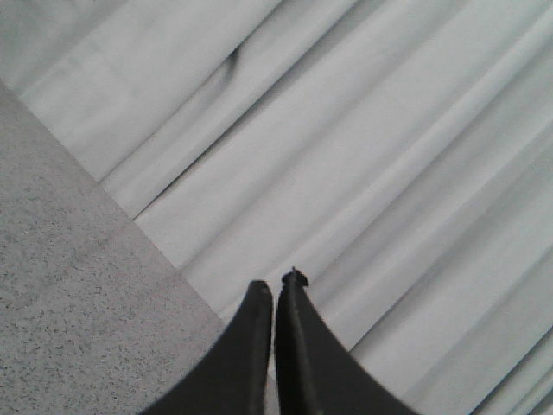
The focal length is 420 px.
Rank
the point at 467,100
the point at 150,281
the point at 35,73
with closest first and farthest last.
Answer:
the point at 150,281
the point at 35,73
the point at 467,100

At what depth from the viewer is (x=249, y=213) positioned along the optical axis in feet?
2.187

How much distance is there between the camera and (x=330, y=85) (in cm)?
64.6

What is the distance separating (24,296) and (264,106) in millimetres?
430

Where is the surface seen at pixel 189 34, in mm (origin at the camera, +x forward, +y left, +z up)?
(622, 127, 227)

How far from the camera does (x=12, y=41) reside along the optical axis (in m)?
0.599

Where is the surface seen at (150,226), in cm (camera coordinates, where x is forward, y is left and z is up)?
(63.9, 18.9, -5.3)

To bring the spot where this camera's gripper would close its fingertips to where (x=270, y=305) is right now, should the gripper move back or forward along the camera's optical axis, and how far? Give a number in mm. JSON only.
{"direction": "back", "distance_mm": 19}

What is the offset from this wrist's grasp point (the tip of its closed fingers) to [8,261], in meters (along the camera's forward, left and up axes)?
(0.197, 0.195, -0.019)

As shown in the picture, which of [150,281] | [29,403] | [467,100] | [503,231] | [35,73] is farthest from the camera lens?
[503,231]

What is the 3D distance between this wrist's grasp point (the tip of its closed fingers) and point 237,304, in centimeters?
56.5

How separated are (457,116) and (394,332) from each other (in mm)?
367

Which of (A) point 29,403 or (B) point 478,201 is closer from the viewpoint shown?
(A) point 29,403

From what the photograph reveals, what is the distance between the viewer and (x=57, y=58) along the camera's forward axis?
608mm

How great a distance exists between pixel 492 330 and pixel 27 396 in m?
0.742

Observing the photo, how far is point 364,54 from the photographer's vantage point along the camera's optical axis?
0.649 m

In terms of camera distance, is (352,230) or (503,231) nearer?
(352,230)

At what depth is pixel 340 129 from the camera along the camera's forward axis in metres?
0.661

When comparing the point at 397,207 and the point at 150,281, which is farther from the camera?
the point at 397,207

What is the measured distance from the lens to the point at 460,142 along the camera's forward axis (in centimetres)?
70.5

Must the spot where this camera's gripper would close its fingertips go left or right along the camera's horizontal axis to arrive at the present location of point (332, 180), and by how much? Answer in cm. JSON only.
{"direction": "right", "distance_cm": 8.7}

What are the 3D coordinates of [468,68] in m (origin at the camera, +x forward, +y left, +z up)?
(0.668, -0.298, 0.189)

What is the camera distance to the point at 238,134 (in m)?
0.641

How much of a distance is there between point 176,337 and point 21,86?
1.370ft

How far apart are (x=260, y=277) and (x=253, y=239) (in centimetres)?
5.8

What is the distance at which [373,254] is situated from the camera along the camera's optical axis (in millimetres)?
706

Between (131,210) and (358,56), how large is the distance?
0.411 metres
